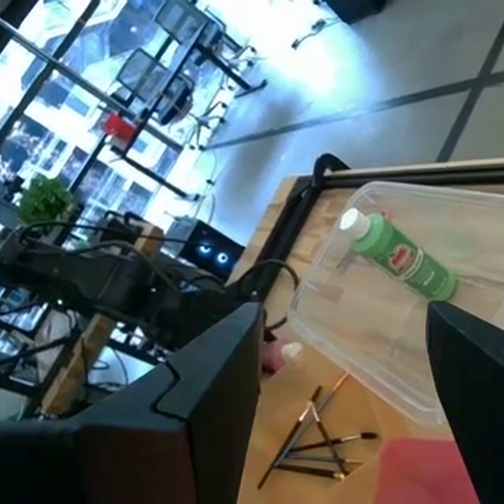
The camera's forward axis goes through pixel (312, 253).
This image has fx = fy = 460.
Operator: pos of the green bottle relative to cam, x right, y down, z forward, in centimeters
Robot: (7.7, -0.5, 48.3)
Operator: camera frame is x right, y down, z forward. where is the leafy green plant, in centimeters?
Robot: (-99.0, -18.0, 170.6)
